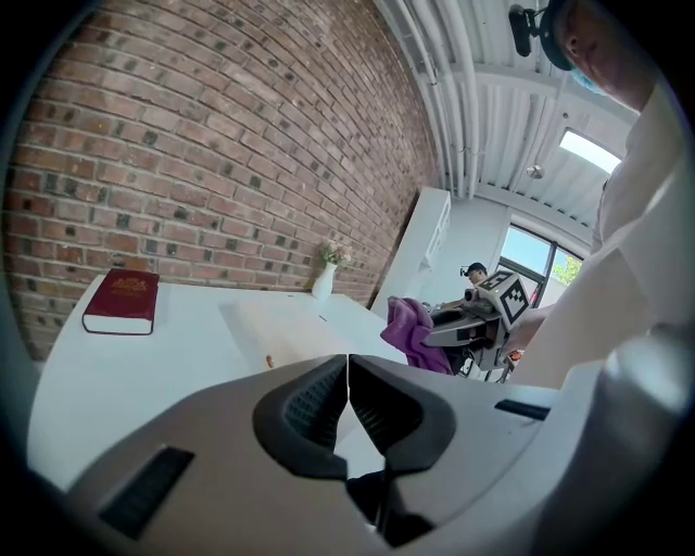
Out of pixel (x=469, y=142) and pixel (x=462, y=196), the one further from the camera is pixel (x=462, y=196).
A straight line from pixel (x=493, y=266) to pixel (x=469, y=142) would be 1793 millimeters long.
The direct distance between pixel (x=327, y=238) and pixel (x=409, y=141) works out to 1129 millimeters.
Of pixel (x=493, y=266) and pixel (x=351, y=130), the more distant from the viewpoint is pixel (x=493, y=266).
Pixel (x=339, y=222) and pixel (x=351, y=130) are 497 millimeters apart.
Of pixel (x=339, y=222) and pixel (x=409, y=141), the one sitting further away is pixel (x=409, y=141).
